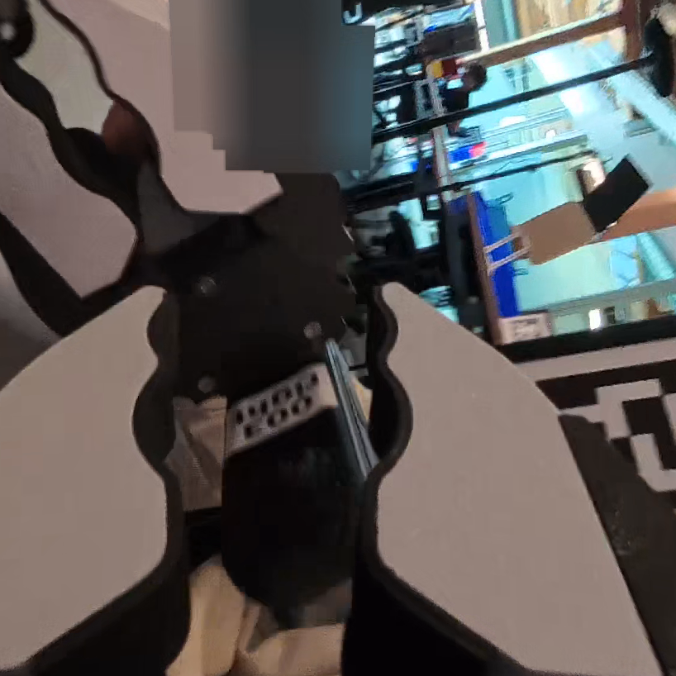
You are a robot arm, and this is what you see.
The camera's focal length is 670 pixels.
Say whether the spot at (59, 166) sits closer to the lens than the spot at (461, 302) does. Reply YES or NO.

YES.

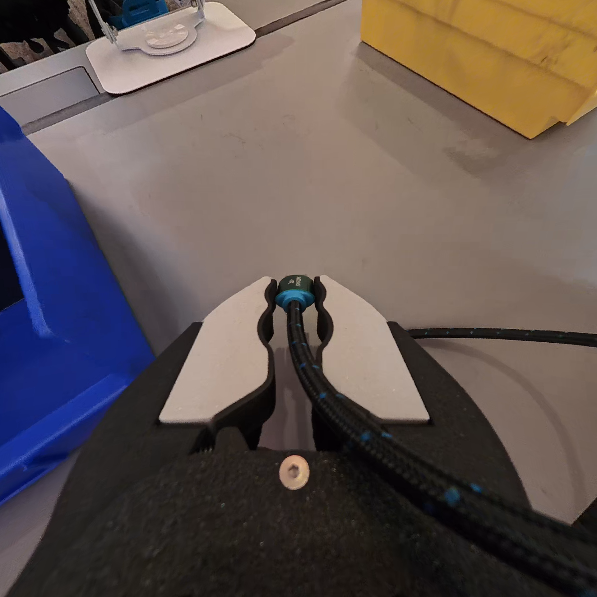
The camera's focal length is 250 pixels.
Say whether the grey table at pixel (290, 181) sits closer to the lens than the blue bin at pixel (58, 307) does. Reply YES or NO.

NO.

